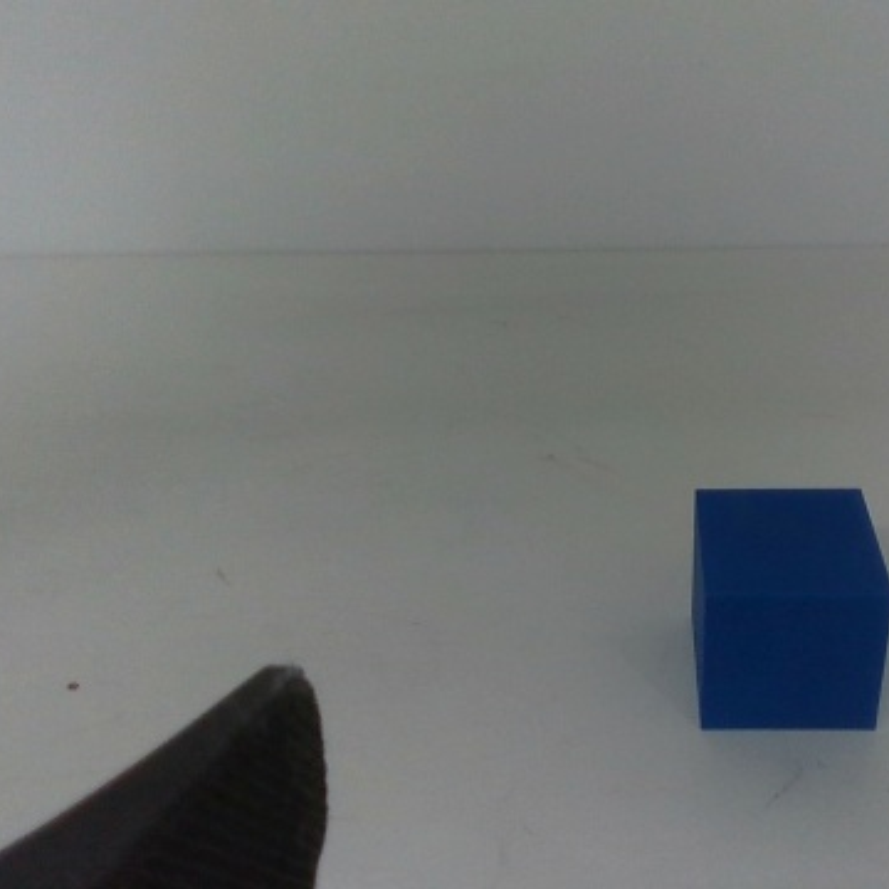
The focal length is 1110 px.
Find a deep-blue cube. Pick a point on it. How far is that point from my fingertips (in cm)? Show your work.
Where the fingertips would meet: pixel (657, 751), depth ~ 11.9 cm
Deep-blue cube: pixel (793, 596), depth ~ 29.5 cm
Ahead = object depth - fingertip depth = 29.5 - 11.9 = 17.6 cm
Right of the fingertips ~ 4.7 cm
Down from the fingertips ~ 0.7 cm
Distance = sqrt(ahead**2 + right**2 + down**2) = sqrt(17.6**2 + 4.7**2 + 0.7**2) = 18.2 cm
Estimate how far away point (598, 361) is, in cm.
52.3
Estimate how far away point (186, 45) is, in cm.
58.9
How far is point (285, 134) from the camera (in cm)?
61.2
